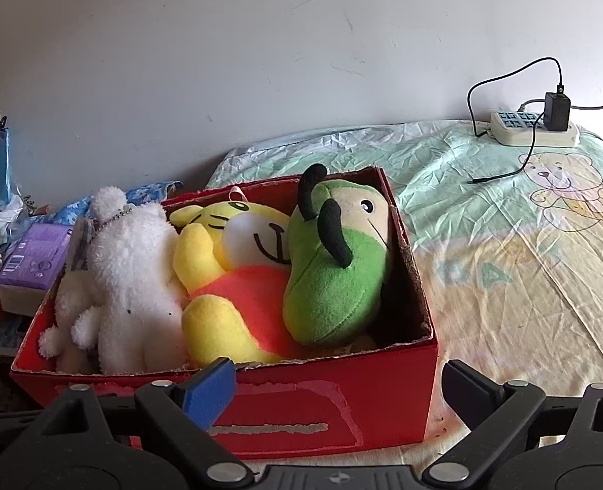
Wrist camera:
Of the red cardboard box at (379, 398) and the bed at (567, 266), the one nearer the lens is the red cardboard box.
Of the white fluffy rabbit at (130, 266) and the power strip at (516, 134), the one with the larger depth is the power strip.
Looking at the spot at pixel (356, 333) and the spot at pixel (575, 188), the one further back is the spot at pixel (575, 188).
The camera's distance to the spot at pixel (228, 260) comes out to 25.0 cm.
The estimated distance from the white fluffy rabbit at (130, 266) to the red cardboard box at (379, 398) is 17.4 cm.
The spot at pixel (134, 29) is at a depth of 59.4 cm.
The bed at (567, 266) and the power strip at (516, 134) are 31.4 cm apart.
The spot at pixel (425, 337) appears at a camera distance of 17.1 cm.
